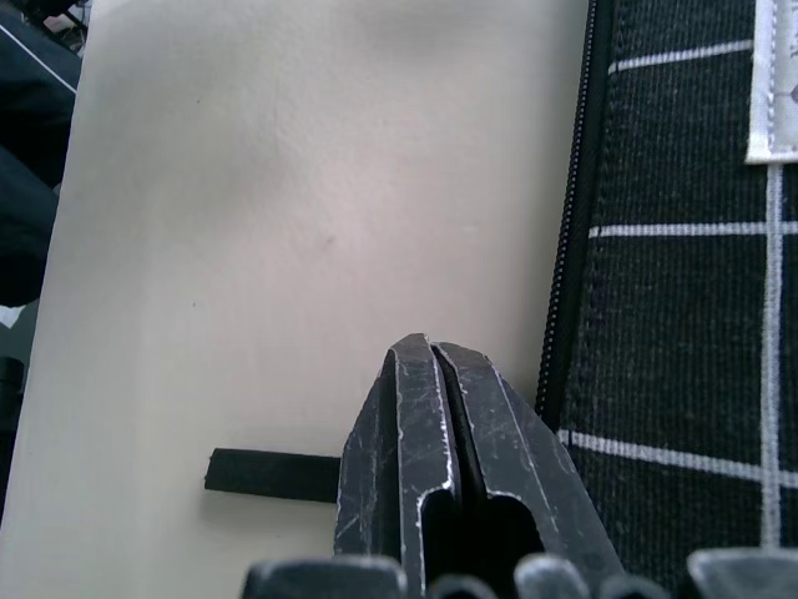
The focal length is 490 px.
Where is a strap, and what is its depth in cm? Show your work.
Location: (268, 474)
Endpoints: (269, 497), (274, 451)
Size in the image = √((274 − 269)² + (497 − 451)²) = 46 px
Actual size ≈ 1.1 cm
Depth = focal length × actual size / size in the image = 490 × 1.1 / 46 = 11.7 cm
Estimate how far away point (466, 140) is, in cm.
14.5
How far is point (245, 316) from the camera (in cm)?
14.9
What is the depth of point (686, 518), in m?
0.085
